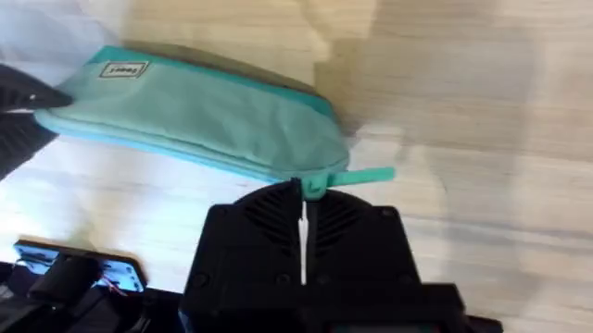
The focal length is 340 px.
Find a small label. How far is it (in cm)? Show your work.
Pixel: (118, 68)
Edges: (103, 70), (144, 69)
Span in the image = √((144 − 103)² + (70 − 69)²) = 41 px
Real span ≈ 3.3 cm
Depth = focal length × real span ÷ span in the image = 340 × 3.3 ÷ 41 = 27.4 cm
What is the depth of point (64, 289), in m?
0.470
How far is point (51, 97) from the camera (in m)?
0.232
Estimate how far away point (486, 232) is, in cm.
34.9
